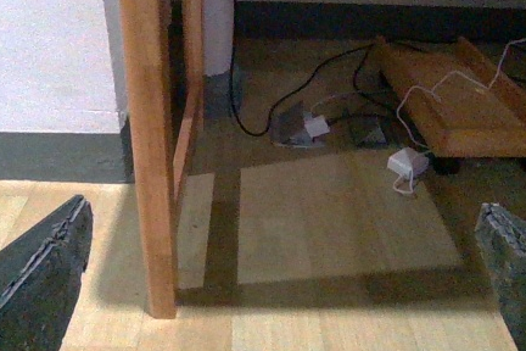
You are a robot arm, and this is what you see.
Prompt: Estimate how far the counter leg @ 144,60 sits to the left or right of the gripper tips. (Unit: cm)
Response: Looks like 9.9 cm left.

Prompt: How far forward, along the gripper's axis, is the counter leg @ 144,60 from the tips of the jaws in cm?
Response: 34.7 cm along the approach axis.

